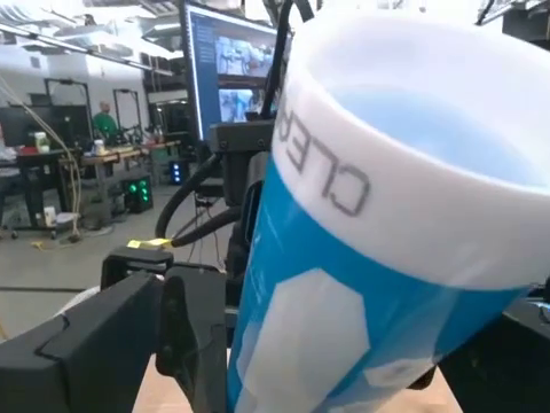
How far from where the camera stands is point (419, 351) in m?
0.065

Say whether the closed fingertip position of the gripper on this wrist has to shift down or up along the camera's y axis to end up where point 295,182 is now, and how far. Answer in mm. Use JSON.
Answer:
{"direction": "up", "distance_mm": 24}

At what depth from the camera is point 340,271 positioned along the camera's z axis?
5.8cm

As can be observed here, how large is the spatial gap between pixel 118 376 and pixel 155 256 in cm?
12.2

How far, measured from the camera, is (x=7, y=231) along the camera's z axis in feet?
12.910

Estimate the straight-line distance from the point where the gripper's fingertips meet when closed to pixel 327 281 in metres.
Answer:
0.050

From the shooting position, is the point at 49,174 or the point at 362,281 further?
the point at 49,174

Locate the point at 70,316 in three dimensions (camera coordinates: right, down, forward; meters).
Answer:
(-0.041, 0.022, 0.070)

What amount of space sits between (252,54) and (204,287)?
4.360ft

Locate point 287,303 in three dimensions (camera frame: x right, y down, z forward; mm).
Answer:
(2, 18, 71)

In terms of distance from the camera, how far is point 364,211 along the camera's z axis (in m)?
0.050

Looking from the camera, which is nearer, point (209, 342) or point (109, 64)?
point (209, 342)

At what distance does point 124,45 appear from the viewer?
491.6 cm

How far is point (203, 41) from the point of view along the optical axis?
1.139m

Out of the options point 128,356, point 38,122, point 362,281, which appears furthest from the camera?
point 38,122

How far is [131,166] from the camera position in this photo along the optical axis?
518.9 cm

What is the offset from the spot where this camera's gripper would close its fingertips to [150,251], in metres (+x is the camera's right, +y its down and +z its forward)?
(-0.069, 0.004, 0.086)

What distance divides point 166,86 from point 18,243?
2878 mm

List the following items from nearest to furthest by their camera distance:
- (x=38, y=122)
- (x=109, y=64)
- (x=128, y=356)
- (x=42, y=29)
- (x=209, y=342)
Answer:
1. (x=128, y=356)
2. (x=209, y=342)
3. (x=38, y=122)
4. (x=42, y=29)
5. (x=109, y=64)

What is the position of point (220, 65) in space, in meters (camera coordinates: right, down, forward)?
(-0.183, -0.466, 1.226)

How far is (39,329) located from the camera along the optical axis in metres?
0.064

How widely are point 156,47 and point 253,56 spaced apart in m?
4.451

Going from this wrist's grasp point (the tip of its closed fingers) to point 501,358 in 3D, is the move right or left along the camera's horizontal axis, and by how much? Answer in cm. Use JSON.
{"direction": "right", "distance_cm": 4.2}

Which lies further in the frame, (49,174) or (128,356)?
(49,174)

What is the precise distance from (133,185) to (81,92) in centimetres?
145.6

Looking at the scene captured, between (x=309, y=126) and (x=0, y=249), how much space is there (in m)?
4.585

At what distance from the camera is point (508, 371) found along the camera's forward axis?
0.239 ft
